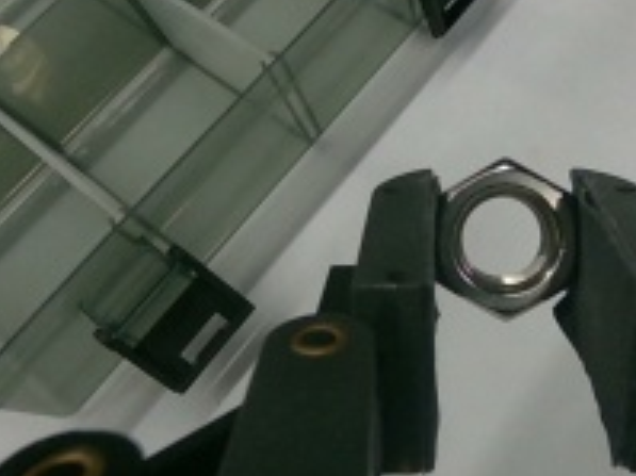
In this picture, how far from the camera is the point at column 43, row 39? A rough figure will do.
19 cm

Point to the shiny steel hex nut, then give the depth in centimeters.
column 503, row 238, 18 cm

